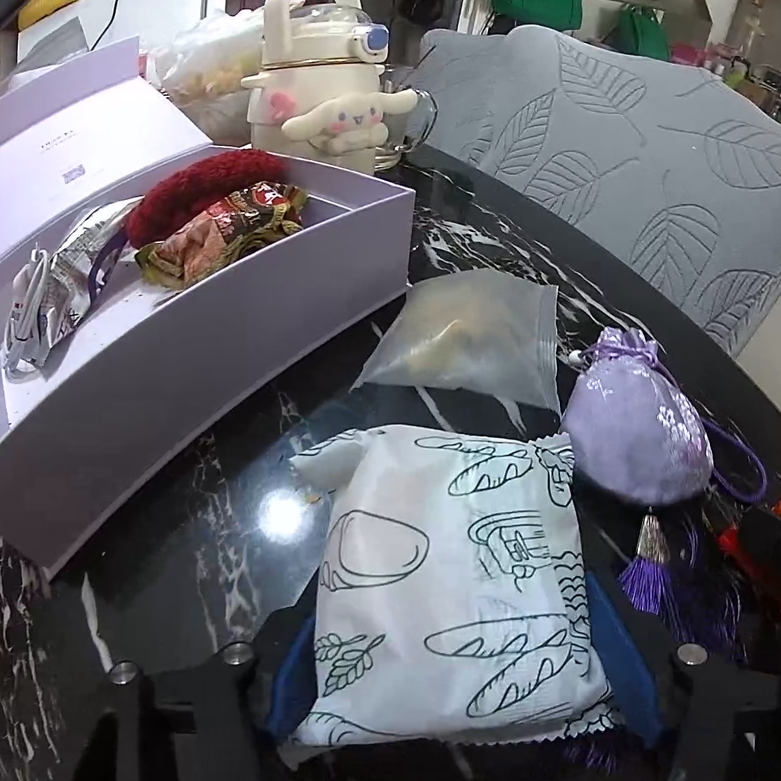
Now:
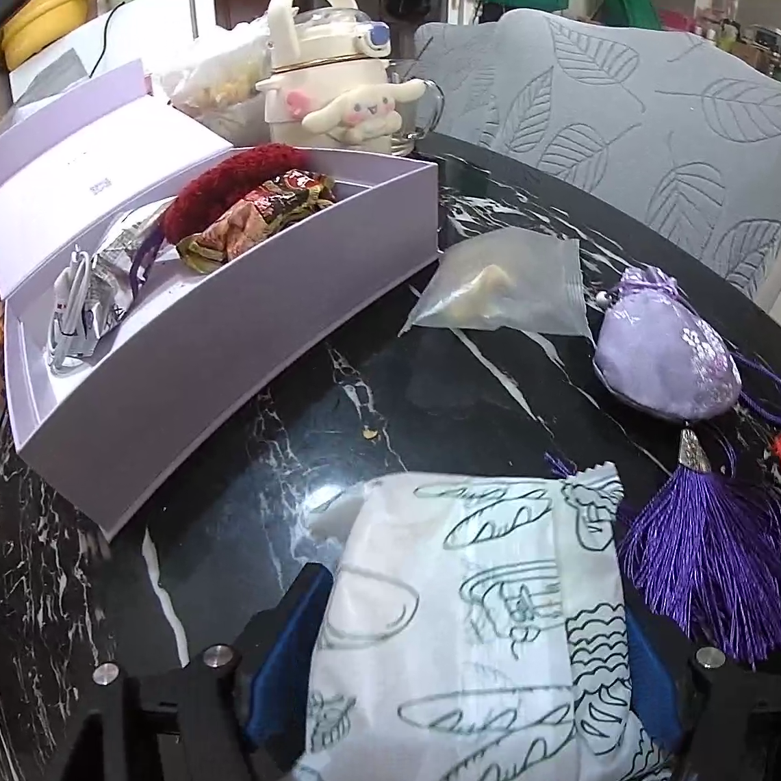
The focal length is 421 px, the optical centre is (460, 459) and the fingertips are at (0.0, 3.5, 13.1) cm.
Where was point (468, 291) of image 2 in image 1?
[431, 348]
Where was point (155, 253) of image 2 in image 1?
[116, 256]
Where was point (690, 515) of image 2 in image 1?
[645, 605]
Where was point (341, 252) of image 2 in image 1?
[305, 282]
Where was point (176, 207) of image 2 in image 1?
[140, 210]
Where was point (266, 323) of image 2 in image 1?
[220, 354]
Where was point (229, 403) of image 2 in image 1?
[175, 441]
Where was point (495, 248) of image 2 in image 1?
[466, 294]
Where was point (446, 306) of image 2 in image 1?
[405, 362]
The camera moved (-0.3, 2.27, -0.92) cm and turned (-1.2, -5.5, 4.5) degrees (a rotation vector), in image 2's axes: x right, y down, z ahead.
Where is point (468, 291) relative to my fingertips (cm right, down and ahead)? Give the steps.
Same point in image 1: (431, 348)
Lens distortion: too large to triangulate
Depth: about 15.0 cm
Right of the camera: about 0.3 cm
Down from the camera: about -6.3 cm
From the fingertips = (right, down, depth) - fingertips = (0.3, -6.3, 15.0) - (0.0, 3.5, 13.1) = (0.3, -9.8, 1.9) cm
Between the fingers? no
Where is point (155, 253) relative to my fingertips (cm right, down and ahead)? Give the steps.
Same point in image 1: (116, 256)
Lens distortion: too large to triangulate
Depth: about 19.5 cm
Right of the camera: about -19.8 cm
Down from the camera: about -13.3 cm
From the fingertips = (right, down, depth) - fingertips = (-19.8, -13.3, 19.5) - (0.0, 3.5, 13.1) = (-19.8, -16.8, 6.4) cm
Between the fingers? no
